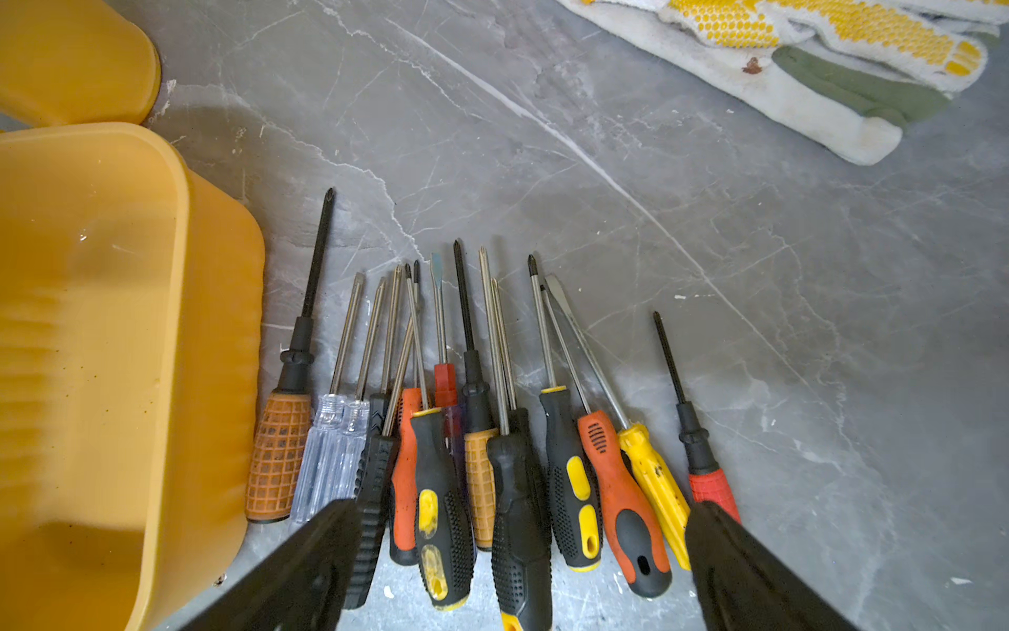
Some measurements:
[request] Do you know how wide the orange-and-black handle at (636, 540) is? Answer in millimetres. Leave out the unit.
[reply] 23
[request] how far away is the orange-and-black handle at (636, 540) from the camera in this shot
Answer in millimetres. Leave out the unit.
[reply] 170
